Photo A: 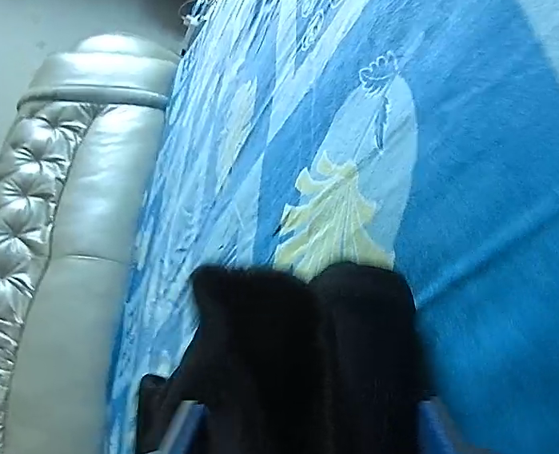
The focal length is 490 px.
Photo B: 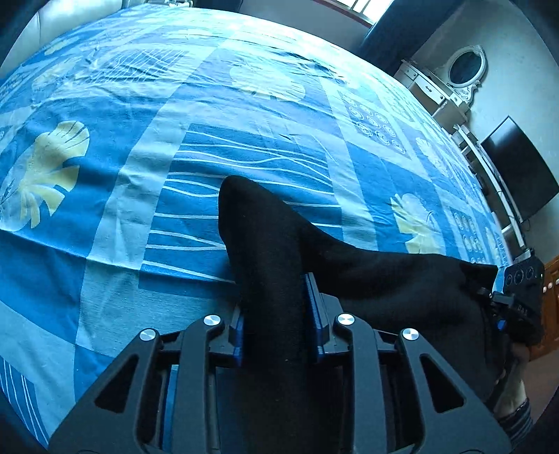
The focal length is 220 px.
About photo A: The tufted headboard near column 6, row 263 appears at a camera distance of 126.5 centimeters.
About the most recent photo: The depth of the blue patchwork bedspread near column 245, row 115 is 21.4 centimeters.
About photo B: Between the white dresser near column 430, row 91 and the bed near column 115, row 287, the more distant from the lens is the white dresser.
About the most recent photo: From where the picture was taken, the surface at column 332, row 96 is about 34.6 centimeters away.
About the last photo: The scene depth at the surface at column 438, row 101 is 149.4 centimeters.
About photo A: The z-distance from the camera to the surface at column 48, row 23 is 208.9 centimeters.
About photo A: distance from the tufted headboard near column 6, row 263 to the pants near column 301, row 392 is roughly 139.0 centimeters
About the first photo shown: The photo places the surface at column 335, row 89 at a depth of 26.6 centimeters.
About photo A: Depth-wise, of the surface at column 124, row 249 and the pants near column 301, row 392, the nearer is the pants near column 301, row 392.
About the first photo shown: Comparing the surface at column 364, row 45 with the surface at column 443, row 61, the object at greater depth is the surface at column 364, row 45.
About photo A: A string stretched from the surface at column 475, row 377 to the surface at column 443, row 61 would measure 11.4 centimeters.
